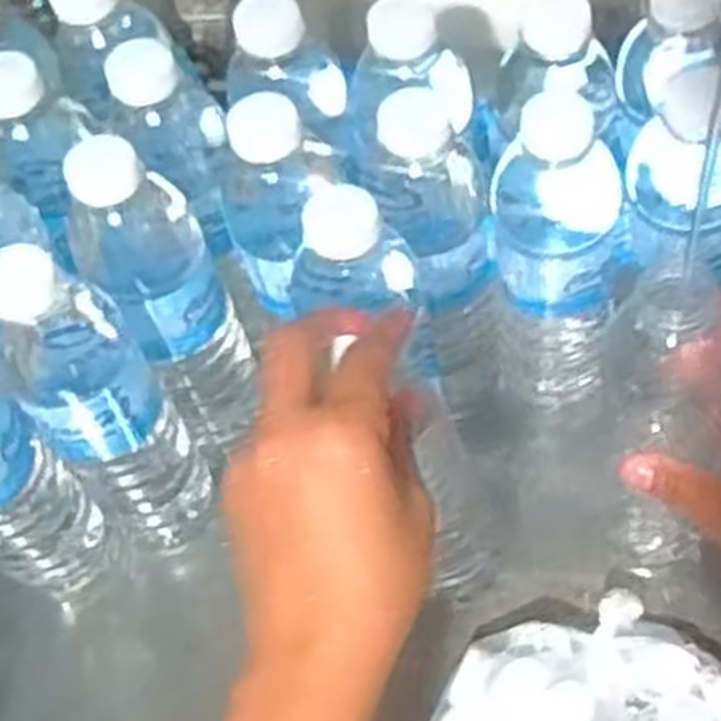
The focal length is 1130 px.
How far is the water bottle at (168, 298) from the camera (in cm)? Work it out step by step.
Edge pixels: (67, 152), (251, 415)
Physical span ≈ 15.8 cm
Span in pixels = sqrt((251 - 67)^2 + (415 - 152)^2) = 321 px
Distance = focal length * physical span / span in pixels = 1130 * 15.8 / 321 = 55.6 cm
